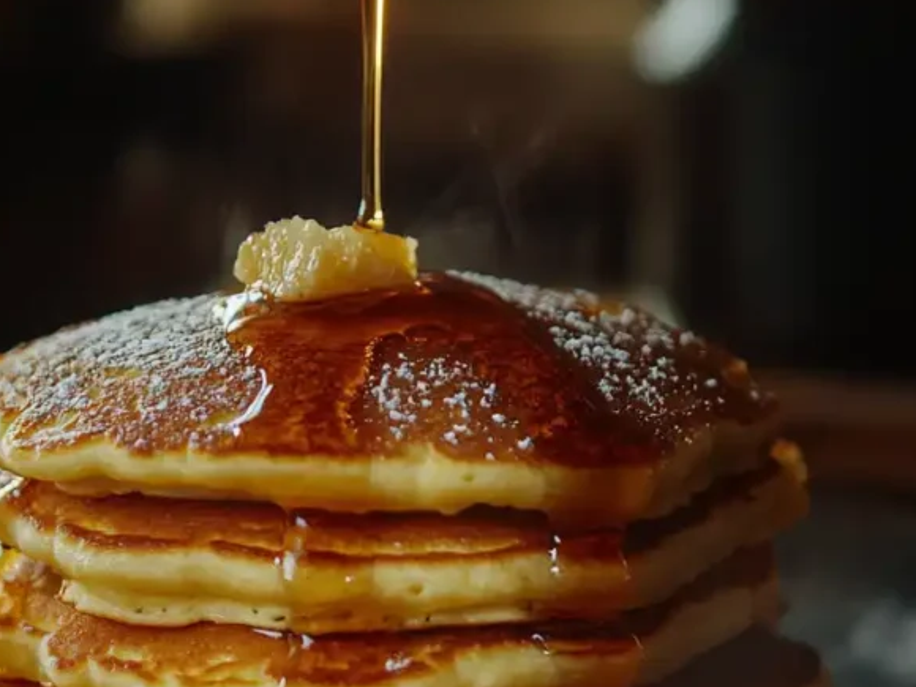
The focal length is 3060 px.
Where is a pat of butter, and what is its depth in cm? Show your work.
Position in the image: (322, 261)
Edges: (234, 261), (417, 259)
Size in the image = sqrt((417 - 234)**2 + (261 - 259)**2) = 183 px
Actual size ~ 2.5 cm
Depth = focal length * actual size / size in the image = 3060 * 2.5 / 183 = 41.8 cm
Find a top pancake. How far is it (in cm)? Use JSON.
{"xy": [376, 403], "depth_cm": 39.7}
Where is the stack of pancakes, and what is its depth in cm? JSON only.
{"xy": [381, 597], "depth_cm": 39.2}
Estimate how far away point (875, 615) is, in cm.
51.5
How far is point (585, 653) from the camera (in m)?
0.395
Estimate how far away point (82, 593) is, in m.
0.411
